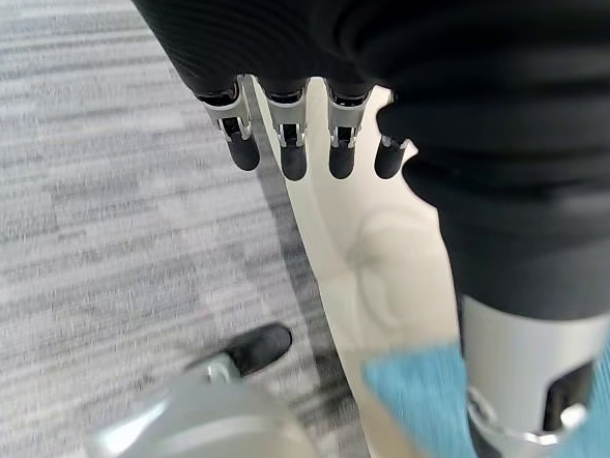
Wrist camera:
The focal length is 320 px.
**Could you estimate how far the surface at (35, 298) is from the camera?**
51.4 centimetres

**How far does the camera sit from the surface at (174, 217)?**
58.7 centimetres

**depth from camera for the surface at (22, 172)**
56.4 centimetres

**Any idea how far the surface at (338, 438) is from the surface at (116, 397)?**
36.2 centimetres

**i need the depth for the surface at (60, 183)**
57.0 centimetres

